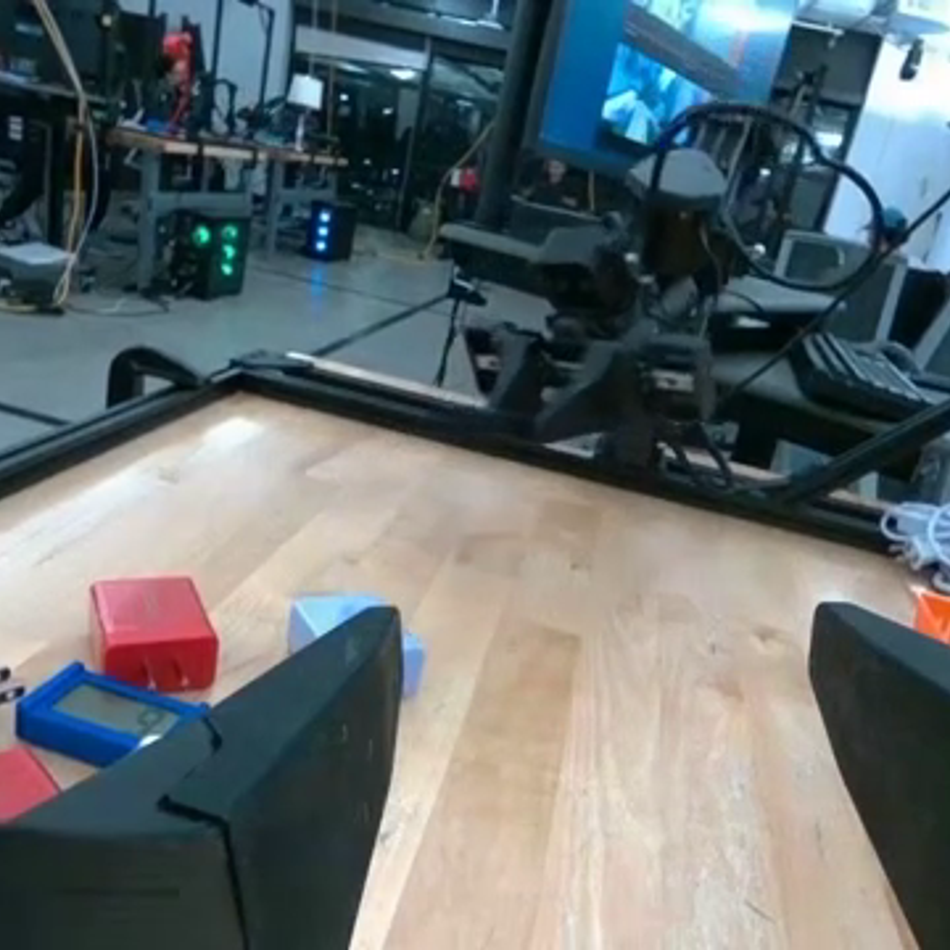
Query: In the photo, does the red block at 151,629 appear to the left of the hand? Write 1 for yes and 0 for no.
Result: 1
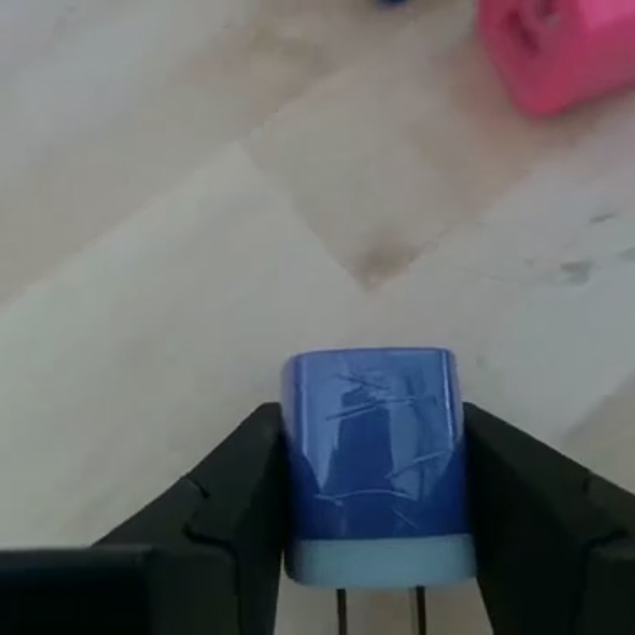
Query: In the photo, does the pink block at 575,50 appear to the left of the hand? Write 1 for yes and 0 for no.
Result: 0
